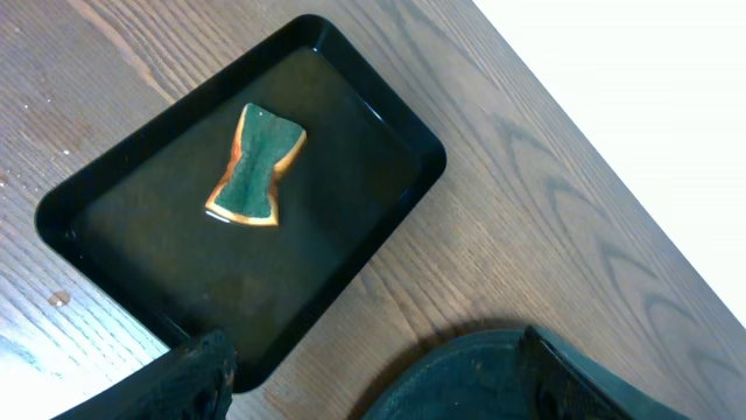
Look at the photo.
the tray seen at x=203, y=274 offset left or right of the gripper (cm; count left as positive) ... 13.5
end effector advance needed to reach the tray (cm) ... 17.1
